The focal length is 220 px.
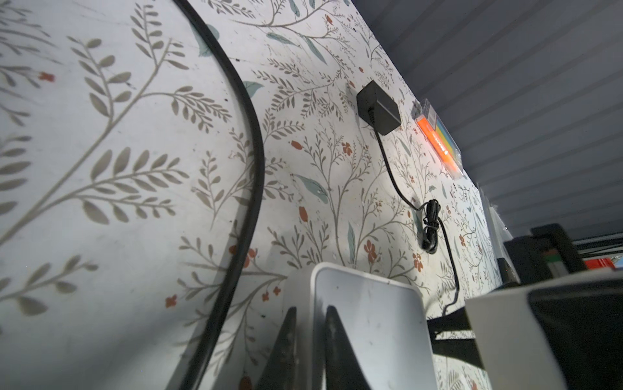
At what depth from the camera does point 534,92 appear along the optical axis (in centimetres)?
42.3

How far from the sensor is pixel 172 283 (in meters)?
0.086

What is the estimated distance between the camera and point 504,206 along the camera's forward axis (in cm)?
58.0

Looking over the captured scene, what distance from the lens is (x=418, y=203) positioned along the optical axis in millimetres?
271

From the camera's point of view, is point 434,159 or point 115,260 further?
point 434,159

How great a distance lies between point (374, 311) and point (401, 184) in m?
0.173

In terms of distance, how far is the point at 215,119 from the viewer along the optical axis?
0.125 meters

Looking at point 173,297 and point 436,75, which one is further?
point 436,75

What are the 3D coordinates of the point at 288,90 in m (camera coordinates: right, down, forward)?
(-0.019, -0.081, 0.181)

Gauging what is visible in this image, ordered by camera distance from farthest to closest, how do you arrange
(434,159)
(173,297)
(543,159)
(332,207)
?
(543,159), (434,159), (332,207), (173,297)

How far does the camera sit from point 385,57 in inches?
16.68

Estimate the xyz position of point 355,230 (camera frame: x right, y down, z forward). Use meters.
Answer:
(0.034, 0.026, 0.172)

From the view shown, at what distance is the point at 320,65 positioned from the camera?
0.233 meters

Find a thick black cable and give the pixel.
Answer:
[258, 169]

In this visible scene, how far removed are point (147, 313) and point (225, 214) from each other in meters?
0.046

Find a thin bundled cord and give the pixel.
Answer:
[430,226]

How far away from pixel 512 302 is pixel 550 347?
0.012 m

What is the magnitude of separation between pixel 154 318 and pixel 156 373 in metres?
0.016

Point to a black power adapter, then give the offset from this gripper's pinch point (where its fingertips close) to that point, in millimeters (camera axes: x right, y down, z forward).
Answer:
(377, 108), offset (73, -140, 147)

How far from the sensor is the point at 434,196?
318 millimetres
